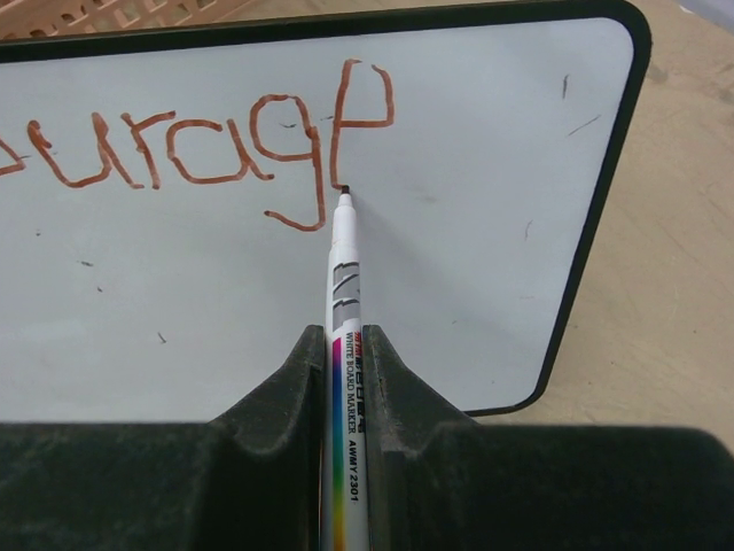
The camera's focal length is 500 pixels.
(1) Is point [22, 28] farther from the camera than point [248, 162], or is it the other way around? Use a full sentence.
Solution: Of the two, point [22, 28] and point [248, 162], the farther is point [22, 28].
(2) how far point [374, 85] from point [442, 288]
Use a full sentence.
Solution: In the real scene, point [374, 85] and point [442, 288] are separated by 8.6 centimeters, point to point.
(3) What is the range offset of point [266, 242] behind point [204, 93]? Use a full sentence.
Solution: The range offset of point [266, 242] beyond point [204, 93] is 3.5 centimeters.
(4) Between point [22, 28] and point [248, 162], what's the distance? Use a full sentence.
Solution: In the real scene, point [22, 28] and point [248, 162] are separated by 21.3 centimeters, point to point.
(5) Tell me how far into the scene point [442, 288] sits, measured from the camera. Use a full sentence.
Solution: From the look of it, point [442, 288] is 20.6 centimeters from the camera.
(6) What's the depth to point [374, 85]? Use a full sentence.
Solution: The camera is separated from point [374, 85] by 15.6 centimeters.
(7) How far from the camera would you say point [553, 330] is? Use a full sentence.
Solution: The z-distance from the camera to point [553, 330] is 22.1 centimeters.
